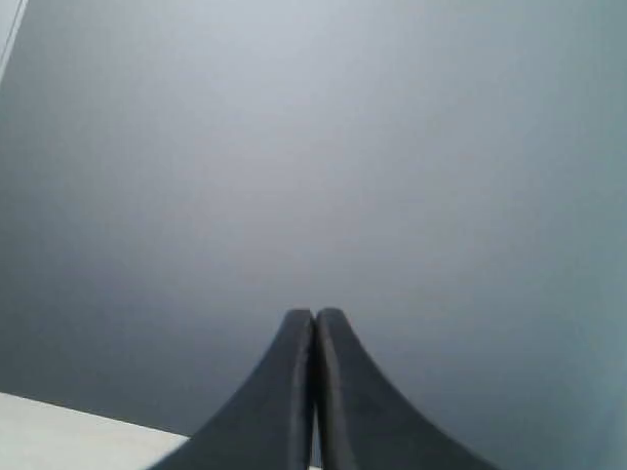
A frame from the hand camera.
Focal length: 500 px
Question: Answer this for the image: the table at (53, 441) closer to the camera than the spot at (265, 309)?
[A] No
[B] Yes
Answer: [B] Yes

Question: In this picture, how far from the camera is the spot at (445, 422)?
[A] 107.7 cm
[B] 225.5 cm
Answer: [A] 107.7 cm

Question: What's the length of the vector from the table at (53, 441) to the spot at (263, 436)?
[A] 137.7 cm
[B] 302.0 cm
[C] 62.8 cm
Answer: [C] 62.8 cm

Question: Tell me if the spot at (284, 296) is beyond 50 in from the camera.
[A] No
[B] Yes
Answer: [A] No

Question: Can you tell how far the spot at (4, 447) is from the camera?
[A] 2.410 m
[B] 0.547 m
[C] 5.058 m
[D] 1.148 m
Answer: [B] 0.547 m

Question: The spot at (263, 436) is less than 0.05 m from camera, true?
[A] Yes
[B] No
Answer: [B] No

